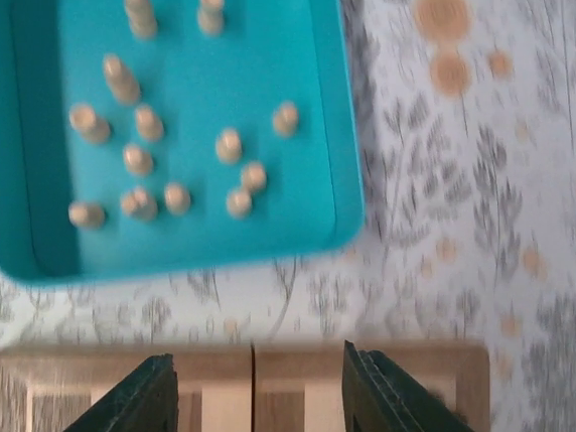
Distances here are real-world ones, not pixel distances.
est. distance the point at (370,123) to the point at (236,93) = 0.089 meters
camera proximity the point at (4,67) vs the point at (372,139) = the point at (4,67)
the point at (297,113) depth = 0.252 meters
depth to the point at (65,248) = 0.247 meters
